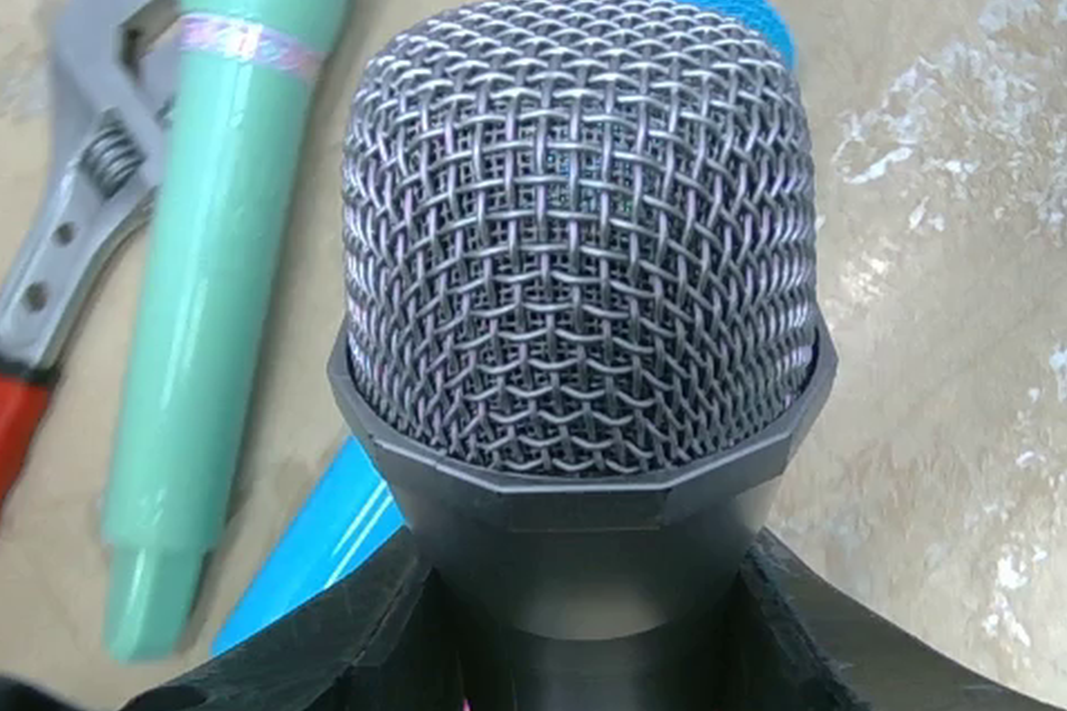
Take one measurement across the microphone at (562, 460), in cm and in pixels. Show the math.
Real span ≈ 3.7 cm
Edge pixels: (372, 460), (786, 460)
Span in the image = 786 - 372 = 414 px
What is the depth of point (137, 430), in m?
0.26
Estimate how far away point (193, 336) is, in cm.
25.7
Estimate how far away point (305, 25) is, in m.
0.25
